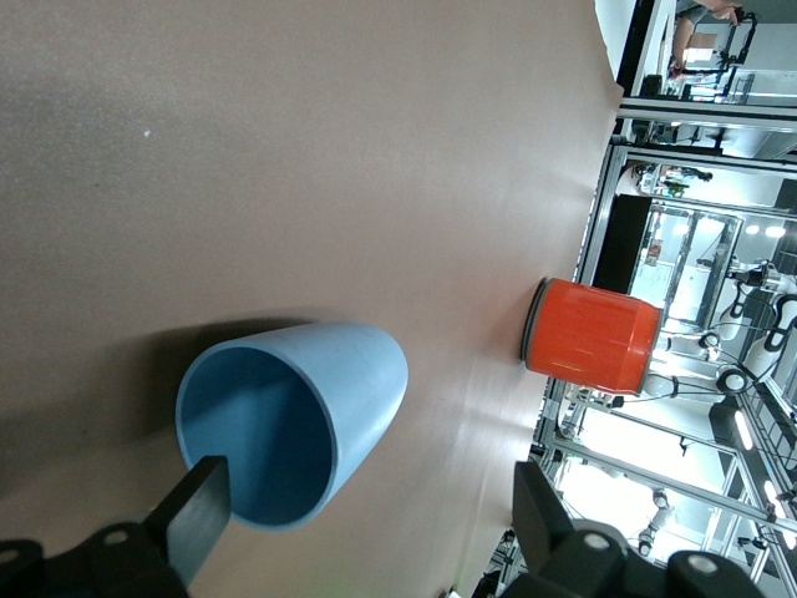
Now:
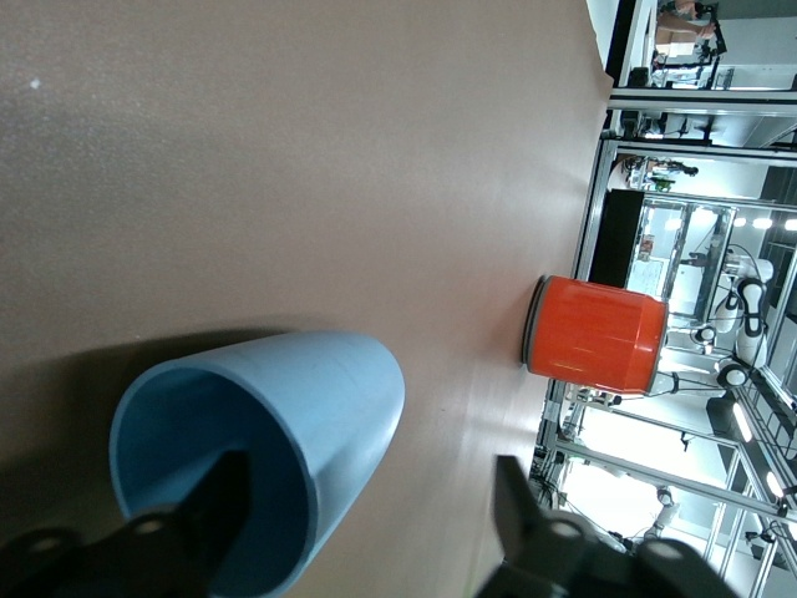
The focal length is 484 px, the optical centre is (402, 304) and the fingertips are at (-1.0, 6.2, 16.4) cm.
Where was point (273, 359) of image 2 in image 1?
[307, 343]
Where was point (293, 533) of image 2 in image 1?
[313, 481]
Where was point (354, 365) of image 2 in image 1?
[368, 351]
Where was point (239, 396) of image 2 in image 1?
[279, 373]
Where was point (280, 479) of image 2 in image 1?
[306, 441]
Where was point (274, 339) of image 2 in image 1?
[305, 327]
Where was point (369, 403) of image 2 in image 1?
[379, 382]
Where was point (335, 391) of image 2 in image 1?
[354, 371]
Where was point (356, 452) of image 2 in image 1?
[367, 420]
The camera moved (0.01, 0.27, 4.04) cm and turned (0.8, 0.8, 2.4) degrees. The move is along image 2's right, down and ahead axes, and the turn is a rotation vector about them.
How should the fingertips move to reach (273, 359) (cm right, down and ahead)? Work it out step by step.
Same point in image 1: (307, 343)
Lens distortion: small
Without the rotation = (307, 343) rotated by (-0.8, -0.8, -2.4) degrees = (302, 354)
Shift in x = 302 - 273 = 29 px
Pixels from centre = 302 - 402 = -100 px
Depth = (focal length * move right - pixels from centre * move ahead) / shift = (484 * 0.01 - (-100) * 4.04) / 29 = (4.84 - (-404)) / 29 = 408.84 / 29 = 14.1 cm
Right of the camera = (x - centre x) * depth / focal length = (273 - 402) * 14.1 / 484 = -3.8 cm
Down from the camera = (y - centre y) * depth / focal length = (359 - 304) * 14.1 / 484 = 1.6 cm
Offset = (right, down, depth) - fingertips = (-3.8, 1.6, 14.1) - (-1.0, 6.2, 16.4) = (-2.8, -4.6, -2.3) cm
Would closing now pinch that exact spot? no
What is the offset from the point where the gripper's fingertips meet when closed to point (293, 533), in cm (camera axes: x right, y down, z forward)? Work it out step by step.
Same point in image 1: (313, 481)
Lens distortion: small
Without the rotation = (313, 481) rotated by (-0.8, -0.8, -2.4) degrees = (313, 493)
Shift in y = 493 - 533 = -40 px
Pixels from centre = 493 - 304 = 189 px
Depth = (focal length * move down - pixels from centre * move ahead) / shift = (484 * 0.27 - 189 * 4.04) / (-40) = (130.68 - 763.56) / (-40) = -632.88 / (-40) = 15.8 cm
Right of the camera = (x - centre x) * depth / focal length = (293 - 402) * 15.8 / 484 = -3.6 cm
Down from the camera = (y - centre y) * depth / focal length = (533 - 304) * 15.8 / 484 = 7.5 cm
Offset = (right, down, depth) - fingertips = (-3.6, 7.5, 15.8) - (-1.0, 6.2, 16.4) = (-2.6, 1.3, -0.6) cm
Would closing now pinch that exact spot? maybe
